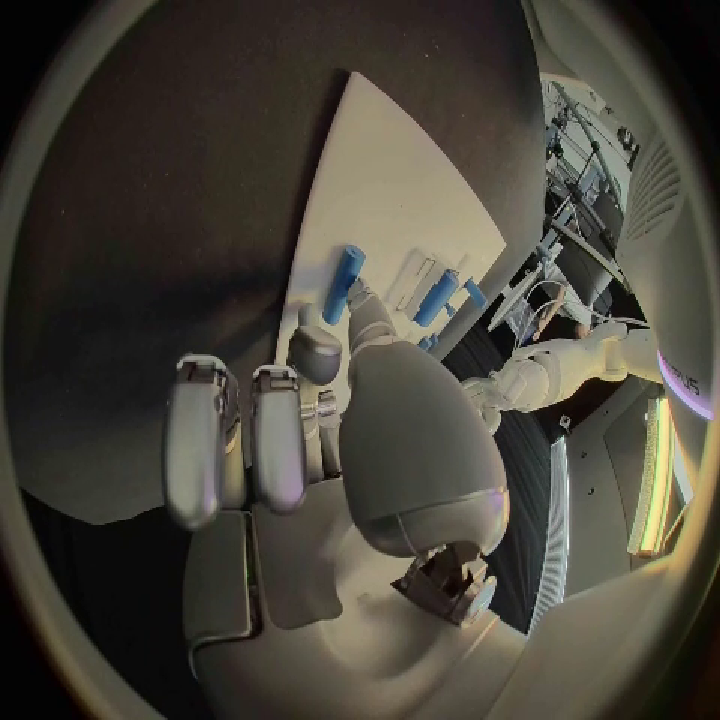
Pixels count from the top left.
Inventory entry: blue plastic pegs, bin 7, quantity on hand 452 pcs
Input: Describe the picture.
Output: A fisheye view shows a robot hand reaching toward blue pieces on a pale board over a dark surface, with another robot arm and some equipment to the right.
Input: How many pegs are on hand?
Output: There are 452 pcs on hand.
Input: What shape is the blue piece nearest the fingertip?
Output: A cylinder.
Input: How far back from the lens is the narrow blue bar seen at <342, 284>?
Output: Maybe 13.1 cm.
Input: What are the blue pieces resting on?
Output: The blue pieces are on a pale, flat board.
